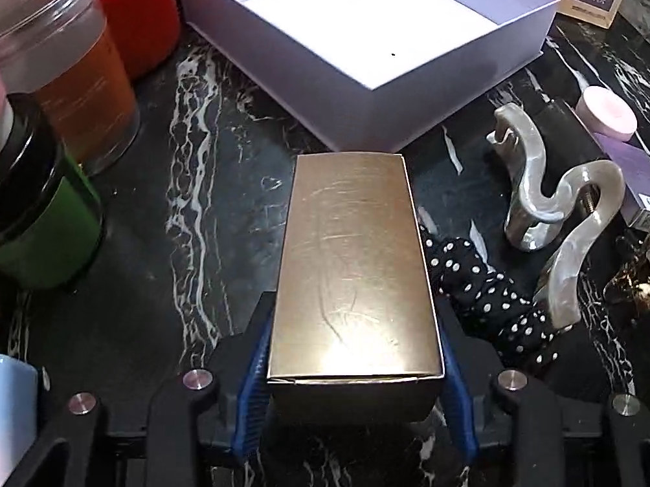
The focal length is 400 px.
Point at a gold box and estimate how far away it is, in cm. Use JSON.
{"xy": [353, 343], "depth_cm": 9.6}
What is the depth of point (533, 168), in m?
0.182
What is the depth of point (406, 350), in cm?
9.4
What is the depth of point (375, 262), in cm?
11.1
